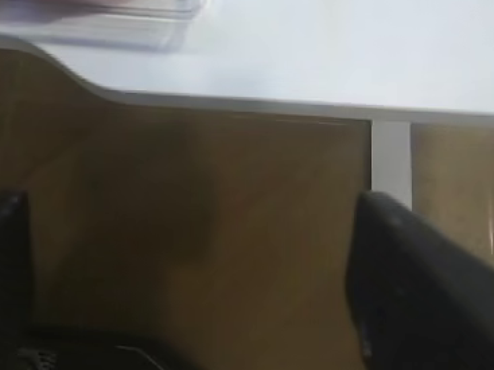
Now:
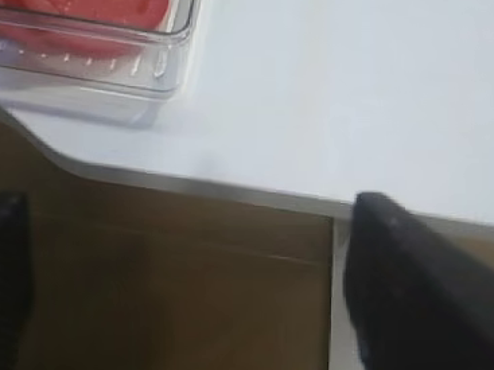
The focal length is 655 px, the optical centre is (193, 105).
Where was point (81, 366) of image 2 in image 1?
[140, 237]
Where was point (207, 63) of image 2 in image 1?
out of view
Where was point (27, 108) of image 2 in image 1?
[56, 41]
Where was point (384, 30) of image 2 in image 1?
out of view
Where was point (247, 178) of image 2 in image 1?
[277, 92]
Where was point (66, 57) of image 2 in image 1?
out of view
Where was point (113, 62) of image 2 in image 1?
out of view
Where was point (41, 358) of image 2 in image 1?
[102, 233]
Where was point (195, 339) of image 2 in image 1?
[243, 205]
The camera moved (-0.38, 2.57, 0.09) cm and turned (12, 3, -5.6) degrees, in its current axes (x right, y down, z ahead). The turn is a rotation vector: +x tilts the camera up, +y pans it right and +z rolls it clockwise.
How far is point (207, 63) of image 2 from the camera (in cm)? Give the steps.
Match in image 1: out of view, so can't triangulate
Depth ~ 31.4 cm
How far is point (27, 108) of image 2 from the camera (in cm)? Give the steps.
Match in image 1: (56, 41)
Lens distortion: small
With the camera's turn undone = (56, 41) rotated by (-12, -3, 5.6) degrees = (20, 164)
Disparity in y = 164 - 108 = 56 px
Pixels from centre = 164 - 105 = 59 px
Depth = (focal length * move down - pixels from centre * move ahead) / disparity = (655 * 2.57 - 59 * 0.09) / 56 = (1683.35 - 5.31) / 56 = 1678.04 / 56 = 30.0 cm
